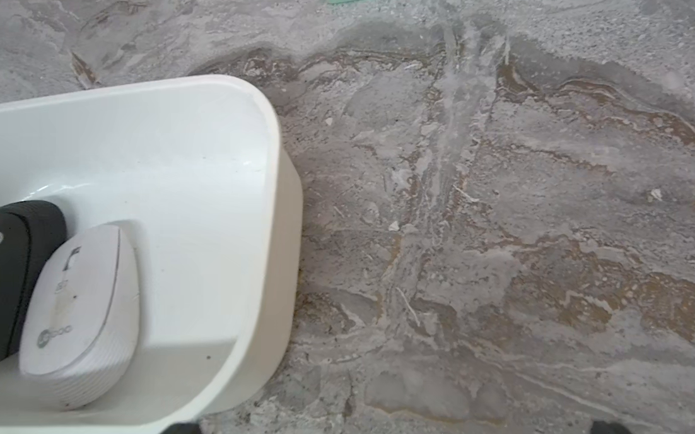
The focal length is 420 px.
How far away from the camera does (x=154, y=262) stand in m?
0.29

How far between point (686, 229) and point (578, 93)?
9.5 cm

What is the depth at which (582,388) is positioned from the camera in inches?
7.53

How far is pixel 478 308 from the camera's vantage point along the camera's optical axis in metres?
0.22

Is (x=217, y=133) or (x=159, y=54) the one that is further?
(x=159, y=54)

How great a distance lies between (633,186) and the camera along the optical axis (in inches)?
8.48

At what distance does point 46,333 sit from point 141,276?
0.05 meters

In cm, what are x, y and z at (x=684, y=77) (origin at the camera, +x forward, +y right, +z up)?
(22.8, 20.2, 7.8)

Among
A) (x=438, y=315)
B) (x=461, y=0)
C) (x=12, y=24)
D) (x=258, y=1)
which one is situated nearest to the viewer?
(x=438, y=315)

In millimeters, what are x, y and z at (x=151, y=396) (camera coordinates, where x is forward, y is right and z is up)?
(254, -107, -93)

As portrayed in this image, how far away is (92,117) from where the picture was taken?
273 mm

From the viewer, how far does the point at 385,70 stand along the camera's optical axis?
291mm

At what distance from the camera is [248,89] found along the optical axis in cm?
22.7

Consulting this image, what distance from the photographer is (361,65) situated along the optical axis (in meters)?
0.30

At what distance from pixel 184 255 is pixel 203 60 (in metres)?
0.15

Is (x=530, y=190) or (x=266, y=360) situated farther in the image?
(x=530, y=190)

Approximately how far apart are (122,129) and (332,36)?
152 millimetres

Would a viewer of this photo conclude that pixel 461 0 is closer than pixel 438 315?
No

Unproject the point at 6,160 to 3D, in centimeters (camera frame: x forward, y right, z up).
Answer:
(30.7, -22.1, 3.5)

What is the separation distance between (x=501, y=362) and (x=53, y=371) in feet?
0.75

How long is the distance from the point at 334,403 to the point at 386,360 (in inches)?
1.30

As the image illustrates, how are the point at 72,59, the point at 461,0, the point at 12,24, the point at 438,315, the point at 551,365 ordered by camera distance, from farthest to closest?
1. the point at 12,24
2. the point at 72,59
3. the point at 461,0
4. the point at 438,315
5. the point at 551,365

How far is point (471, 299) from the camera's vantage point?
220mm
